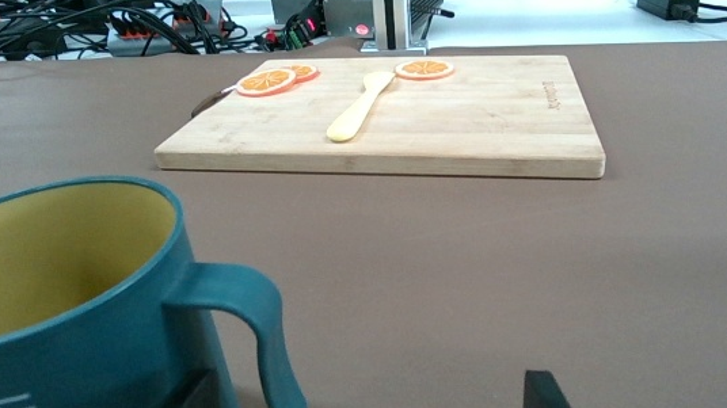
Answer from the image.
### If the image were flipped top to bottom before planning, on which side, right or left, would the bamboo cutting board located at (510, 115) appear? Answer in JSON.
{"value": "right"}

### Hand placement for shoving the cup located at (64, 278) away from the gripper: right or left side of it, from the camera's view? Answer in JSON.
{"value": "right"}

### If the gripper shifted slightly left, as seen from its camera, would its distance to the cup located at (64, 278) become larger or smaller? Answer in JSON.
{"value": "smaller"}

